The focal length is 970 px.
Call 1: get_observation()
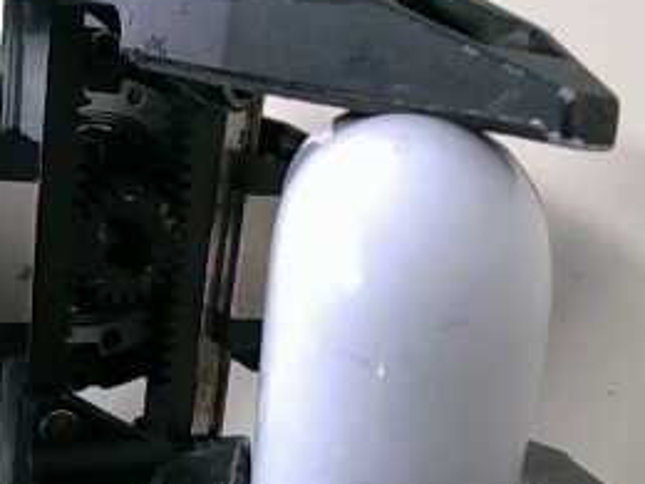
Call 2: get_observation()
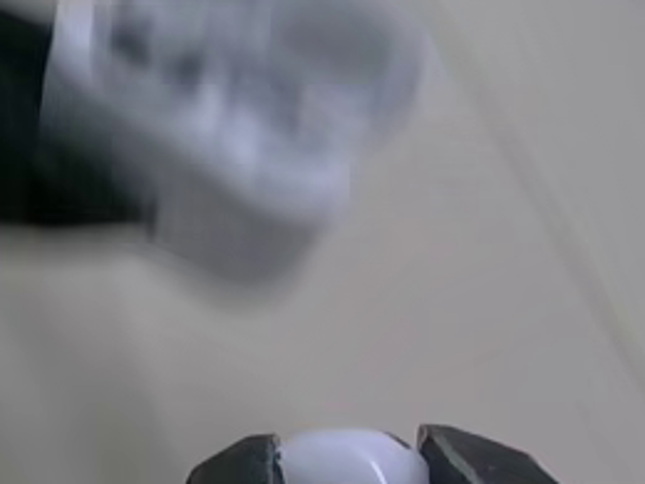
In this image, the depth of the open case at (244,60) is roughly 151 millimeters.
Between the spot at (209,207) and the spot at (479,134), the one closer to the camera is the spot at (209,207).
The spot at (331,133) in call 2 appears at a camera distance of 152 millimeters.
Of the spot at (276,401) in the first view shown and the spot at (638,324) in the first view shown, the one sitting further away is the spot at (638,324) in the first view shown.
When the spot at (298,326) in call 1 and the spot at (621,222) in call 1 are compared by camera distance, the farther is the spot at (621,222) in call 1.
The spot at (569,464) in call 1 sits 80 millimeters from the camera.
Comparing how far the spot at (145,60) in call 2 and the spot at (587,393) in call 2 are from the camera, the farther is the spot at (587,393) in call 2.
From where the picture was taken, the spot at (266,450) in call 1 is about 73 millimeters away.
